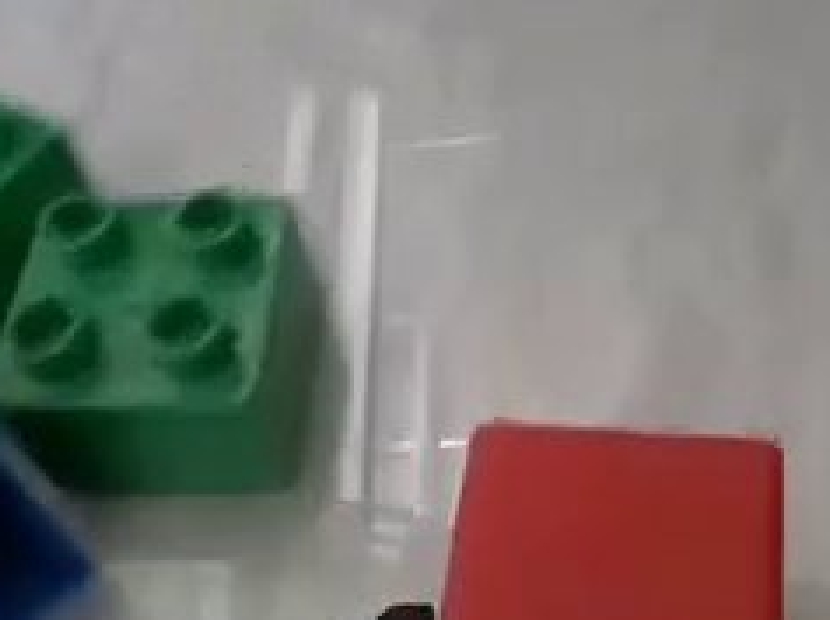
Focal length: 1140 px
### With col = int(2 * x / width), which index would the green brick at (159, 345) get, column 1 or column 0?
column 0

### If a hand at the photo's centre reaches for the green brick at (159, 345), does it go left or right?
left

